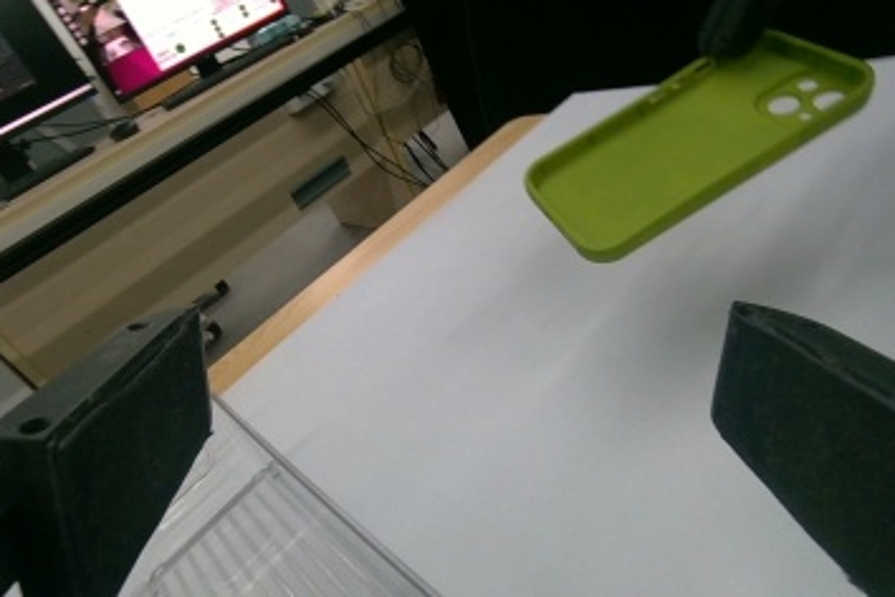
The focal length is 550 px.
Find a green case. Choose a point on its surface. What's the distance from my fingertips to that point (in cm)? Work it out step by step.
Where the fingertips would meet: at (447, 328), depth ≈ 11.4 cm
Green case: at (739, 110), depth ≈ 27.6 cm
Forward = object depth - fingertip depth = 27.6 - 11.4 = 16.2 cm
Right of the fingertips ≈ 16.2 cm
Down from the fingertips ≈ -10.0 cm
Distance = sqrt(forward^2 + right^2 + down^2) = sqrt(16.2^2 + 16.2^2 + (-10.0)^2) = 25.0 cm
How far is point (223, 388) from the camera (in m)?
0.52
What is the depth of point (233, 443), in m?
0.41
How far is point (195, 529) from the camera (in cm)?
34.7
